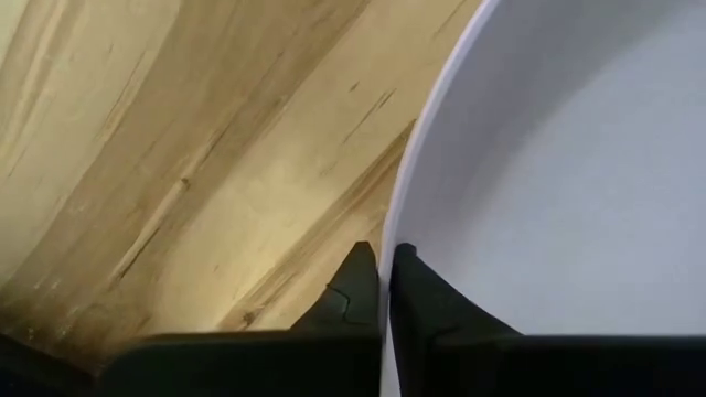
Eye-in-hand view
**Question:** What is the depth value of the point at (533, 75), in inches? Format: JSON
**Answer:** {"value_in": 4.1}

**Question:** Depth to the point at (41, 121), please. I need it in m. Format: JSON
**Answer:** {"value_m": 0.112}

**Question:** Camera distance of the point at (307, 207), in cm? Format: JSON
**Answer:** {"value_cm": 12.7}

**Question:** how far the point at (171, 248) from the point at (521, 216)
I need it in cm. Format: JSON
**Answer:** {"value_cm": 13.0}

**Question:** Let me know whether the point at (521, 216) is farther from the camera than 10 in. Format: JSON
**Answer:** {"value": false}

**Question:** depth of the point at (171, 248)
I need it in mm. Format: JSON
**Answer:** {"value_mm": 133}

